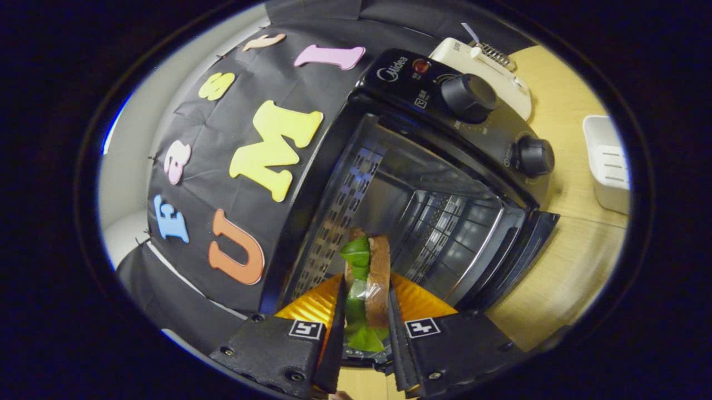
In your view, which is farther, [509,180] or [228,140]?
[228,140]

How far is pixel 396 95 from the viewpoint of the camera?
0.08 m

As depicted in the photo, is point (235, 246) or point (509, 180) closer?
point (509, 180)

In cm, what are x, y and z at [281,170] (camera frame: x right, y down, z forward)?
(-26.1, -12.7, 55.6)

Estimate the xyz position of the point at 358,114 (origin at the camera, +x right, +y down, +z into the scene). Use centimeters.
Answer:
(0.0, -5.5, 8.6)

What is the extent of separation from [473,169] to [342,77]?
63.3cm

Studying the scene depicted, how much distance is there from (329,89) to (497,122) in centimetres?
60.3

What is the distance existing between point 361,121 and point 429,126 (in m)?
0.04

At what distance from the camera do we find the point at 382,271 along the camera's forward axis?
4.34 inches

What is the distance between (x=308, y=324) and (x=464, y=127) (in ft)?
0.46

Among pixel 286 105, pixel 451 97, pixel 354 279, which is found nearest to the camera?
pixel 451 97

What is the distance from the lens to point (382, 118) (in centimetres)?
8.8

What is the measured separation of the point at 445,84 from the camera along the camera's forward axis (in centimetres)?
7.1

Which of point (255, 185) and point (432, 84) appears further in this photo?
point (255, 185)

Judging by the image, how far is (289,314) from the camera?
0.07m

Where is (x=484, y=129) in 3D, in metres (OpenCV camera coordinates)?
(0.077, -0.051, 0.080)

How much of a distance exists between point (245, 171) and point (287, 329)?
2.168ft

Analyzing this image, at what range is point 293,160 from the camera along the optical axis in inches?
21.55

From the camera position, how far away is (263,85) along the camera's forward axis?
49.3cm

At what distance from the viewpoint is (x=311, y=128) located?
0.53m

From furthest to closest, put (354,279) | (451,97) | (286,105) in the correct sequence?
(286,105)
(354,279)
(451,97)

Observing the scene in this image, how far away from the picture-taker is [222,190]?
0.56m

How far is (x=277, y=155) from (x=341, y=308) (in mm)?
588
